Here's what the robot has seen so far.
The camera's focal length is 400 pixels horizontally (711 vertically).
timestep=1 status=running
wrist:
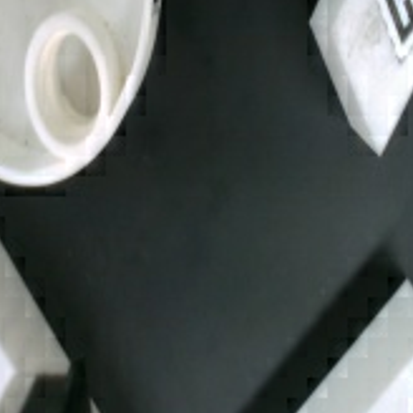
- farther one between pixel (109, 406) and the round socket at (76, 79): pixel (109, 406)
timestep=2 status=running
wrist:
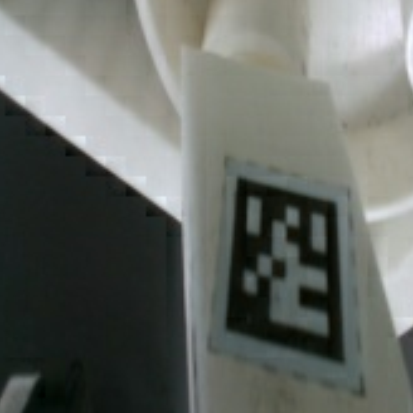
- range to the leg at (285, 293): 6.9 cm
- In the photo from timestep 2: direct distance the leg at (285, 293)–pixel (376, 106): 7.8 cm
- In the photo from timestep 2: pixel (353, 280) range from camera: 7.1 cm
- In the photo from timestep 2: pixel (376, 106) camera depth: 12.8 cm
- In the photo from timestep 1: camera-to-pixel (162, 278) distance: 20.3 cm
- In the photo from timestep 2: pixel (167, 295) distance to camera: 23.1 cm
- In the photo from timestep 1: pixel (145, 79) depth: 18.6 cm
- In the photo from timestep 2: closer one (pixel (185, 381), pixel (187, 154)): pixel (187, 154)
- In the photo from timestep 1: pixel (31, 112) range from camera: 15.8 cm
